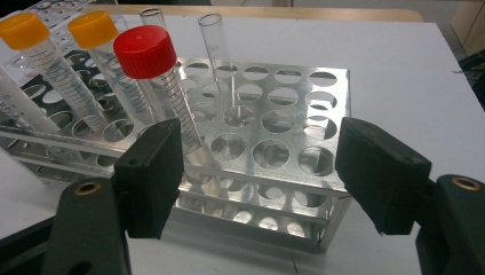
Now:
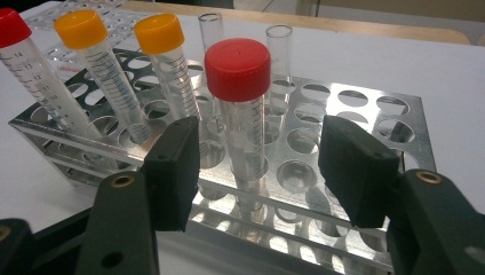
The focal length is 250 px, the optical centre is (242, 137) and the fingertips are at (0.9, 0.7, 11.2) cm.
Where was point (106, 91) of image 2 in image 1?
[58, 87]
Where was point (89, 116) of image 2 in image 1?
[46, 112]
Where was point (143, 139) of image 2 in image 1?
[99, 127]
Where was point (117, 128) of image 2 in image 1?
[72, 121]
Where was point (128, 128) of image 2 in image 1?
[84, 120]
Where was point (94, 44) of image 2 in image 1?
[35, 43]
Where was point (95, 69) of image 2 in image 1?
[42, 67]
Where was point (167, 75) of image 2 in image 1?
[107, 67]
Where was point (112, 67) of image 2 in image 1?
[59, 64]
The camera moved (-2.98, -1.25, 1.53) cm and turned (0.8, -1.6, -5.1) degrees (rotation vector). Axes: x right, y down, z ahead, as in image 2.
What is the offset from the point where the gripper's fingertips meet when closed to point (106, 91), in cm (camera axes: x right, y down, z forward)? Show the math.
In image 1: (58, 87)
Lens distortion: small
Corrected for the turn = (58, 87) rotated by (-0.8, 1.6, 5.1) degrees = (74, 76)
Disparity in x = 74 - 106 = -32 px
Pixels from centre = 74 - 242 = -168 px
Depth = (focal length × move right - pixels from centre × move ahead) / disparity = (250 × (-2.98) - (-168) × 1.53) / (-32) = (-745 - (-257.04)) / (-32) = -487.96 / (-32) = 15.2 cm
Right of the camera = (x - centre x) × depth / focal length = (106 - 242) × 15.2 / 250 = -8.3 cm
Down from the camera = (y - centre y) × depth / focal length = (91 - 137) × 15.2 / 250 = -2.8 cm
Offset = (right, down, depth) - fingertips = (-8.3, -2.8, 15.2) - (0.9, 0.7, 11.2) = (-9.2, -3.5, 4.0) cm
Is that point where the fingertips would close? no
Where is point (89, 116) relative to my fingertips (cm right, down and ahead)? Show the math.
In image 1: (46, 112)
Lens distortion: small
Corrected for the turn = (46, 112) rotated by (-0.8, 1.6, 5.1) degrees = (60, 99)
Disparity in x = 60 - 89 = -29 px
Pixels from centre = 60 - 242 = -182 px
Depth = (focal length × move right - pixels from centre × move ahead) / disparity = (250 × (-2.98) - (-182) × 1.53) / (-29) = (-745 - (-278.46)) / (-29) = -466.54 / (-29) = 16.1 cm
Right of the camera = (x - centre x) × depth / focal length = (89 - 242) × 16.1 / 250 = -9.9 cm
Down from the camera = (y - centre y) × depth / focal length = (116 - 137) × 16.1 / 250 = -1.4 cm
Offset = (right, down, depth) - fingertips = (-9.9, -1.4, 16.1) - (0.9, 0.7, 11.2) = (-10.8, -2.1, 4.9) cm
Is that point where the fingertips would close? no
